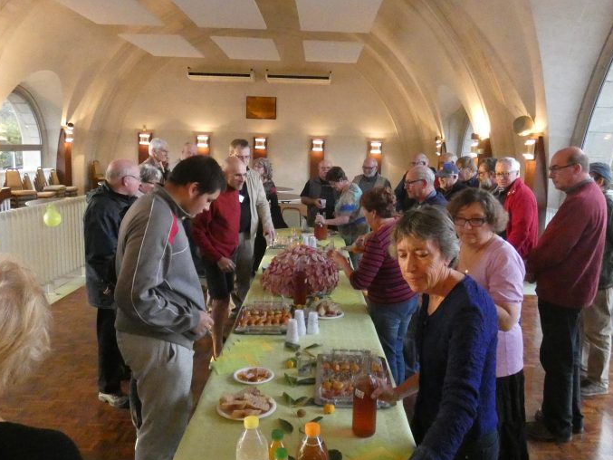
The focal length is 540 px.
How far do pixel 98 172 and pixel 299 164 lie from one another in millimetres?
5545

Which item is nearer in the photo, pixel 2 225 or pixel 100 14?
pixel 2 225

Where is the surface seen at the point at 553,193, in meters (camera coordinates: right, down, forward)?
(3.70, -0.55, 7.92)

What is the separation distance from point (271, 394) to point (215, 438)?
38cm

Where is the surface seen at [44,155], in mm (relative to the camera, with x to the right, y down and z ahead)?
(-7447, -2130, 15490)

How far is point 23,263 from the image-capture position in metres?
1.10

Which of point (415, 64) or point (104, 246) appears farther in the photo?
point (415, 64)

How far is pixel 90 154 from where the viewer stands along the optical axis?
14.6m

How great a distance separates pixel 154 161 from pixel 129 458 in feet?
11.6

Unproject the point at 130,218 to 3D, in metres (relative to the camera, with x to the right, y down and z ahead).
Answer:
(-0.78, -0.05, 2.41)

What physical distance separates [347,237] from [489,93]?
4914 mm

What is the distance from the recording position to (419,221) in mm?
1745

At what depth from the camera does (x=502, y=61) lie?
8.11 meters

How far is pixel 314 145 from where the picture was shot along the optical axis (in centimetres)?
1545

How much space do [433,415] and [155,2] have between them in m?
11.7

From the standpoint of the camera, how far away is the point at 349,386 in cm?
218

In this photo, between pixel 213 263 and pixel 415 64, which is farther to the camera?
pixel 415 64

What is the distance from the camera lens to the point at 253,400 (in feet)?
6.82

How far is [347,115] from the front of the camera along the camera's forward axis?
15.5 meters

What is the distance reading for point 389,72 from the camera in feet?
46.9

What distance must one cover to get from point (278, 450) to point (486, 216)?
1.47m

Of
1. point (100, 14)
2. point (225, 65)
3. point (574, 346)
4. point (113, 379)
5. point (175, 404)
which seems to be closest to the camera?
point (175, 404)

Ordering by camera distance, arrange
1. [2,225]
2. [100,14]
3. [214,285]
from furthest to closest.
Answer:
1. [100,14]
2. [2,225]
3. [214,285]
